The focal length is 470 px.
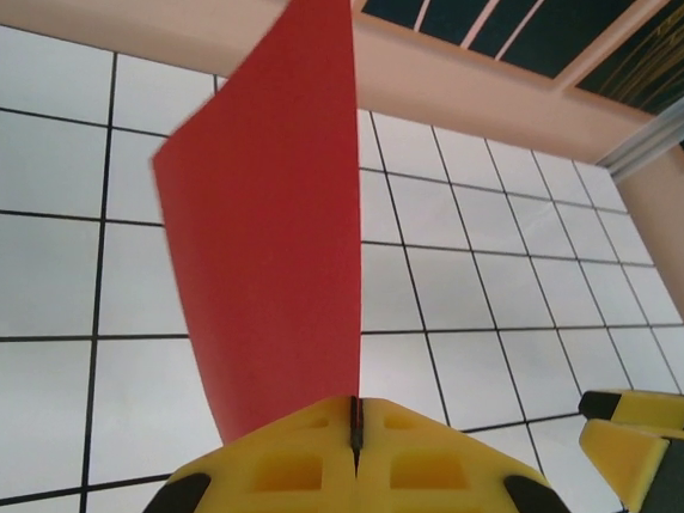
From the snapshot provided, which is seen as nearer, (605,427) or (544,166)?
(605,427)

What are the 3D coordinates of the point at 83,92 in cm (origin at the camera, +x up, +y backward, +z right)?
(15.2, -43.7, -24.0)

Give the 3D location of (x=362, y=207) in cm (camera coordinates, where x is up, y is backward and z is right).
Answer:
(5.4, -52.5, 2.3)

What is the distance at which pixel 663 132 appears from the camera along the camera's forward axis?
769 millimetres

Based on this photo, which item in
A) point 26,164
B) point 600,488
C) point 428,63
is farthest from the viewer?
point 428,63

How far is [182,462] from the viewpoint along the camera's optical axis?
334mm

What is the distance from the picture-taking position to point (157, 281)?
0.386 meters

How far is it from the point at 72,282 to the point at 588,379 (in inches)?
21.75

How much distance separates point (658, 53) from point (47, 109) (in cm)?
74.3

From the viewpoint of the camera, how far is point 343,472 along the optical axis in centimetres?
6.5

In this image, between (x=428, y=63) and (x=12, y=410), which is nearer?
(x=12, y=410)

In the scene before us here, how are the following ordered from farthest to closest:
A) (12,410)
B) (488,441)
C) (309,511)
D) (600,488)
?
1. (600,488)
2. (488,441)
3. (12,410)
4. (309,511)

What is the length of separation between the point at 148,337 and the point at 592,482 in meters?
0.461

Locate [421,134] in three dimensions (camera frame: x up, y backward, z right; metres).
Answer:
(0.166, -0.639, 0.108)

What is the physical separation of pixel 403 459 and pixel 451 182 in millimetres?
579

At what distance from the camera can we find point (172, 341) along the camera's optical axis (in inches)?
14.56

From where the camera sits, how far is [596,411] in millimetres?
300

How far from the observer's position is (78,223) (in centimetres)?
38.0

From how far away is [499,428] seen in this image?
1.530ft

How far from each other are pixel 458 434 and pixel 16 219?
39.5 cm

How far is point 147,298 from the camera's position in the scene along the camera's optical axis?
0.377 m

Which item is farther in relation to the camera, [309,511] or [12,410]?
[12,410]

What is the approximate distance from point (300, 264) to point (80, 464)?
27.9cm
